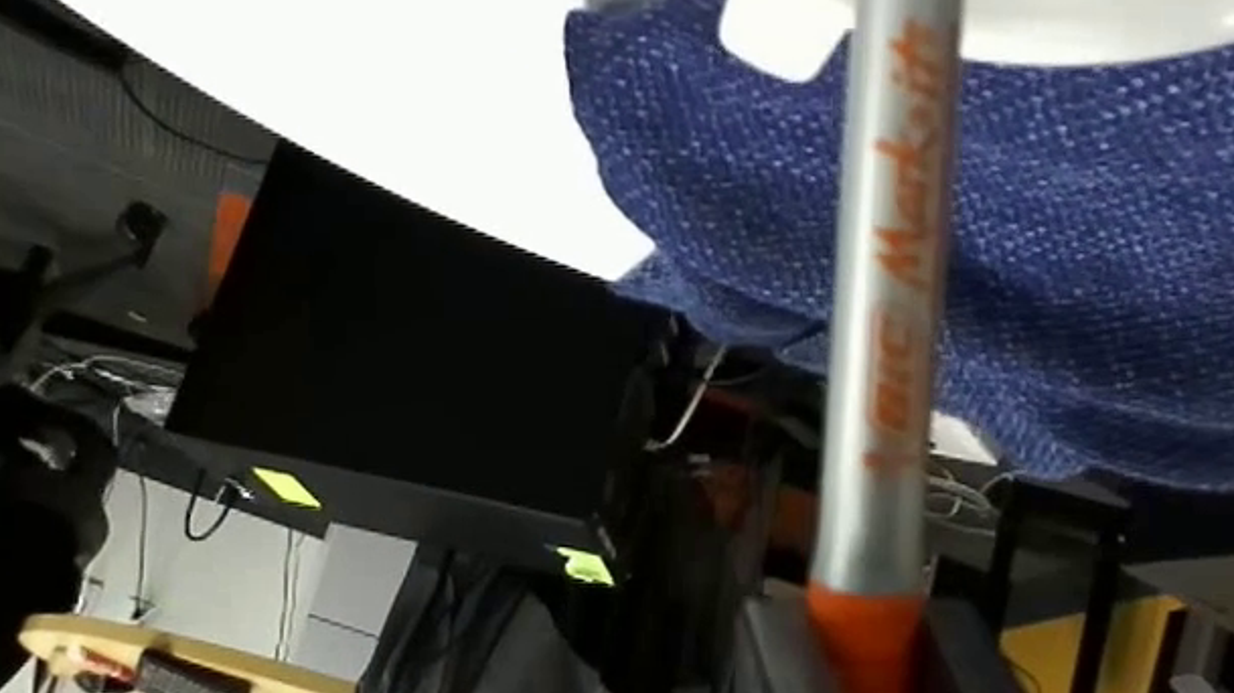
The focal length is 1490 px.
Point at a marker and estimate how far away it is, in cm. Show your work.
Location: (902, 92)
Edge pixels: (831, 323), (938, 330)
Size in pixels = sqrt((938 - 831)^2 + (330 - 323)^2) = 107 px
Actual size: about 1.1 cm
Depth = focal length * actual size / size in pixels = 1490 * 1.1 / 107 = 15.3 cm
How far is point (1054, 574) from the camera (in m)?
2.70
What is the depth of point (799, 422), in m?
2.54
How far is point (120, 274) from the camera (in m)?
2.83
